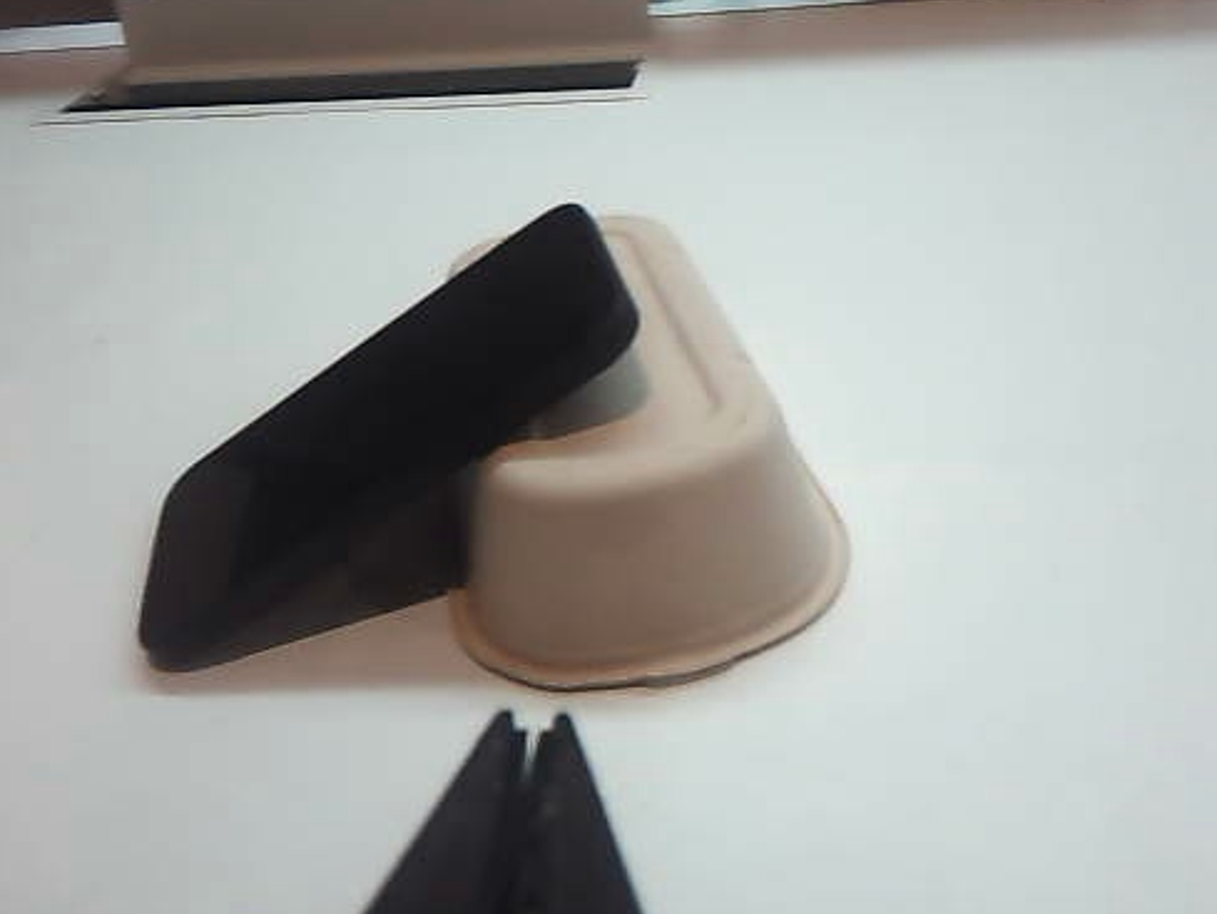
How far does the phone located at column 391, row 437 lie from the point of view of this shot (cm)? approx. 31.1 centimeters
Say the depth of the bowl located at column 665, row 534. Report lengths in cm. approx. 28.7 centimeters
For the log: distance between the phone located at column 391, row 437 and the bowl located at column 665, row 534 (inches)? approx. 3.2 inches
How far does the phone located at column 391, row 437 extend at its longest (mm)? approx. 161 millimeters
